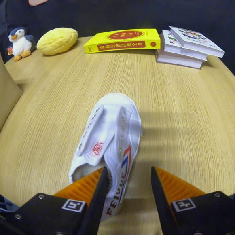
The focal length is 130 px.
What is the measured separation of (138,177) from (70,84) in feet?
0.960

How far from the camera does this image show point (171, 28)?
40.6cm

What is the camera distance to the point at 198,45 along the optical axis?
300 millimetres

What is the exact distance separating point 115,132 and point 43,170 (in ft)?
0.543

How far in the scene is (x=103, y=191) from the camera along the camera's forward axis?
11.1 cm

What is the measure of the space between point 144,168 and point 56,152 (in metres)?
0.156

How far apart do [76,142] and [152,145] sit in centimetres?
13.3

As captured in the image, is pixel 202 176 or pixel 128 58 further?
pixel 128 58

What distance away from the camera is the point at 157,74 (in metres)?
0.332

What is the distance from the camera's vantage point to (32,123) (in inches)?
10.17

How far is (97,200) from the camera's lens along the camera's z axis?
8.9cm

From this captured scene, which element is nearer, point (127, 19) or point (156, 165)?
point (156, 165)

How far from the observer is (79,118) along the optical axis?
0.257 metres

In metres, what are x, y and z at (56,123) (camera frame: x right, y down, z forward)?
(-0.126, 0.014, 0.253)

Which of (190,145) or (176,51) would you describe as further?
(176,51)

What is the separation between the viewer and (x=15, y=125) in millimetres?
258

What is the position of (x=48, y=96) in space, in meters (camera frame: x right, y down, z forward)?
(-0.178, -0.060, 0.304)
